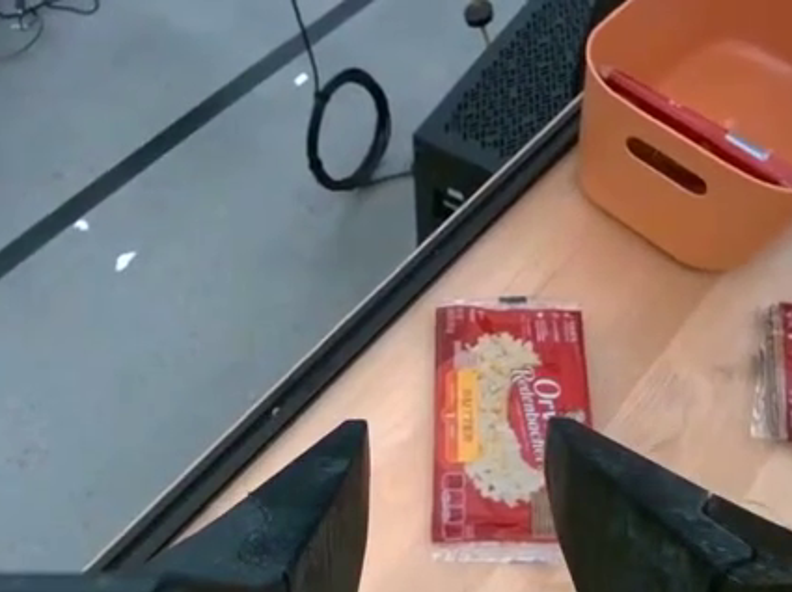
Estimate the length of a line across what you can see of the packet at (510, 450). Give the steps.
Physical span ≈ 17.6 cm
Endpoints: (508, 561), (515, 299)
Apparent span = √((515 − 508)² + (561 − 299)²) = 262 px
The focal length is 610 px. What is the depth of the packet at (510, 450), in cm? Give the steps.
Depth = focal length × physical span / apparent span = 610 × 17.6 / 262 = 41.0 cm
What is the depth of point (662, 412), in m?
0.407
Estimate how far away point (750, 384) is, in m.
0.414
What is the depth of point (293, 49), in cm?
175.3
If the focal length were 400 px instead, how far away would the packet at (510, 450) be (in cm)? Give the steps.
Depth = focal length × physical span / apparent span = 400 × 17.6 / 262 = 26.9 cm
